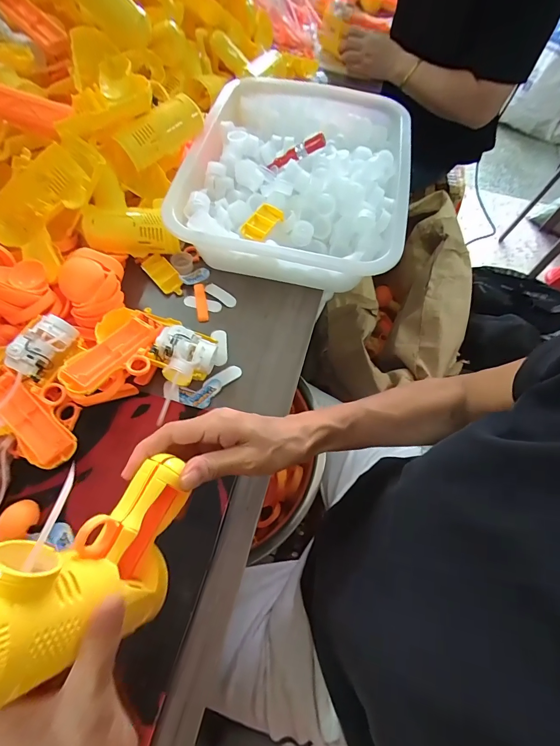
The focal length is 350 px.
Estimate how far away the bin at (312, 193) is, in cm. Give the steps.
Endpoints: (164, 199), (409, 199)
Real span ≈ 36.7 cm
Span in pixels = 409 − 164 = 245 px
Depth = focal length × real span ÷ span in pixels = 350 × 36.7 ÷ 245 = 52.4 cm
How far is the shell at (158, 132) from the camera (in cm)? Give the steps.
Endpoints: (125, 153), (199, 108)
Real span ≈ 11.9 cm
Span in pixels = √((199 − 125)² + (153 − 108)²) = 87 px
Depth = focal length × real span ÷ span in pixels = 350 × 11.9 ÷ 87 = 47.9 cm
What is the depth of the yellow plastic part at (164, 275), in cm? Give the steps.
Endpoints: (147, 256), (181, 294)
Real span ≈ 7.0 cm
Span in pixels = √((181 − 147)² + (294 − 256)²) = 51 px
Depth = focal length × real span ÷ span in pixels = 350 × 7.0 ÷ 51 = 48.0 cm
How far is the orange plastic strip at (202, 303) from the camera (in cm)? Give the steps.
Endpoints: (199, 283), (203, 322)
Real span ≈ 5.3 cm
Span in pixels = √((203 − 199)² + (322 − 283)²) = 39 px
Depth = focal length × real span ÷ span in pixels = 350 × 5.3 ÷ 39 = 47.6 cm
